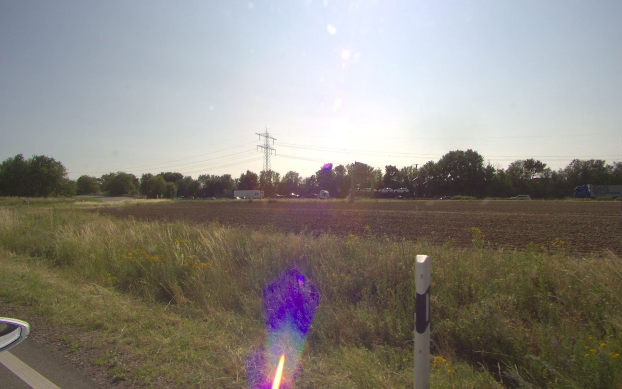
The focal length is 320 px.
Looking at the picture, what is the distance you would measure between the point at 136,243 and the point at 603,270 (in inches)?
364

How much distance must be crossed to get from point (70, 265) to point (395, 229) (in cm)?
984

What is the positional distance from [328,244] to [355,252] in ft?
2.40

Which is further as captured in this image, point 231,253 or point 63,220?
point 63,220

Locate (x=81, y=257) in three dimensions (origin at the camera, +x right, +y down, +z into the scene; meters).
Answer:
(-5.10, 1.22, 7.05)

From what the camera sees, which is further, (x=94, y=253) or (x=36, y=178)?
(x=36, y=178)

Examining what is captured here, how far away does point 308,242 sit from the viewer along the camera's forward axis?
296 inches

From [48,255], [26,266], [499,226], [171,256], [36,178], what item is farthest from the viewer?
[36,178]

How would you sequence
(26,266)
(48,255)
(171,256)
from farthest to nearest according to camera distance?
(48,255), (26,266), (171,256)

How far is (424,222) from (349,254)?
891 centimetres

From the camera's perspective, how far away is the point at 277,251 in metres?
7.02

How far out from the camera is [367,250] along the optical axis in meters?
6.18

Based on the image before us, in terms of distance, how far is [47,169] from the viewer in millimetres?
74540

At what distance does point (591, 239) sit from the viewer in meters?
8.98

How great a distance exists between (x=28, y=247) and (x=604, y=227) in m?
20.2

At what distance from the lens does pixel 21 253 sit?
947cm

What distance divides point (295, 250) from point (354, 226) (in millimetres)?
6393

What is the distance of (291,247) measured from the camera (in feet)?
22.9

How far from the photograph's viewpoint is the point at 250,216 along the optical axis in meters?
19.0

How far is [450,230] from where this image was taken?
11.4 metres

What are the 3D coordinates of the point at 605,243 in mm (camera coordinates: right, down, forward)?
(7634, 1088, 8263)

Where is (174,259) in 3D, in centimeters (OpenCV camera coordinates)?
(-298, 124, 693)
